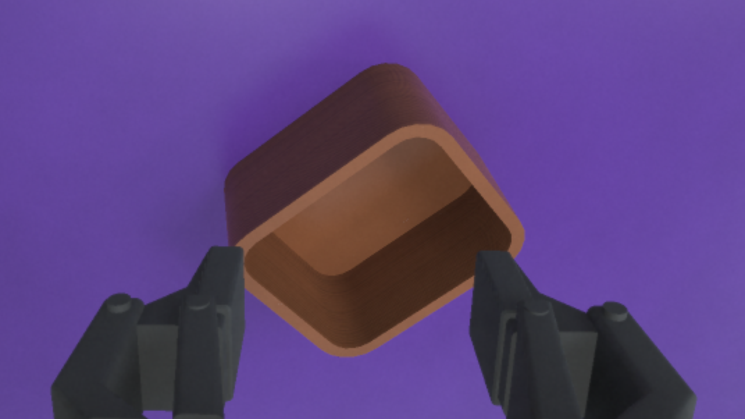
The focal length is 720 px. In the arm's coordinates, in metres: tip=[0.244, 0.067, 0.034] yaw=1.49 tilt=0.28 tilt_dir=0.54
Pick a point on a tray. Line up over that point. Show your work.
Tray: at (373, 220)
Where the gripper would land: (295, 67)
Error right in the image ~ 0.032 m
Error up in the image ~ -0.073 m
Image right, in the arm's axes = (cos(yaw), sin(yaw)) = (cos(1.49), sin(1.49)) = (0.081, 0.997)
Image up, in the arm's axes = (-sin(yaw), cos(yaw)) = (-0.997, 0.081)
Move = error right * image right + error up * image up = 0.032 * (0.081, 0.997) + (-0.073) * (-0.997, 0.081) = (0.075, 0.026) m
Goal = tip + move = (0.244, 0.067) + (0.075, 0.026) = (0.319, 0.093) m
Distance to move = sqrt(0.075**2 + 0.026**2) = 0.079 m
Lined up to begin with (within 0.02 m)? 0.079 >= 0.02, so no
